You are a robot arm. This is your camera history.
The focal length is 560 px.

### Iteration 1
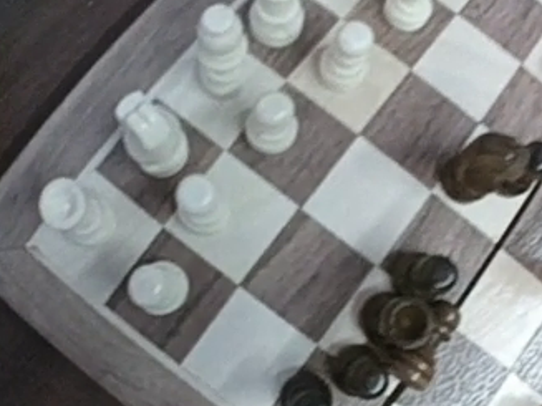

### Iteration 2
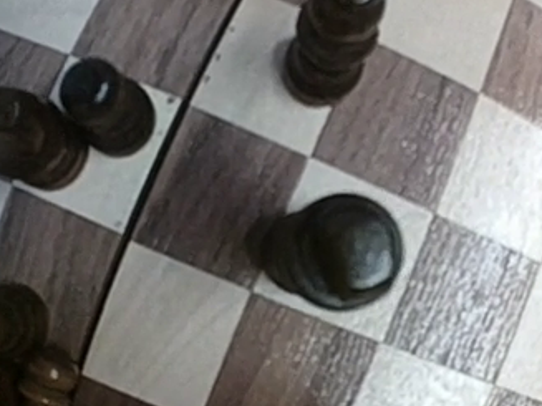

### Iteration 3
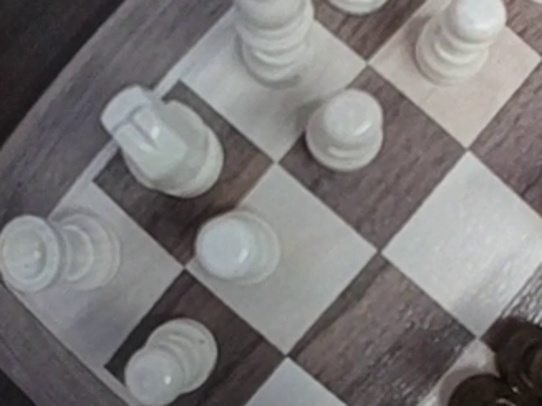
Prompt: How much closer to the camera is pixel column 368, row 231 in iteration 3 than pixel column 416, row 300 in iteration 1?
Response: 0.9 inches

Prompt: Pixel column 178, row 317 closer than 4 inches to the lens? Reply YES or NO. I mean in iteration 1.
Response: NO

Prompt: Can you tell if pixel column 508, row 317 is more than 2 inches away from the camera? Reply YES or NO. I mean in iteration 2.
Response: YES

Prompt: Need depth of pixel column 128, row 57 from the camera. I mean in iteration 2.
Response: 4.6 inches

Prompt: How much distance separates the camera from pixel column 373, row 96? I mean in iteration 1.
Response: 7.1 inches

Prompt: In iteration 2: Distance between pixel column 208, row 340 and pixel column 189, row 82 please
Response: 2.1 inches

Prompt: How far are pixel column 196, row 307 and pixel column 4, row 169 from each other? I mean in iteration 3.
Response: 2.3 inches

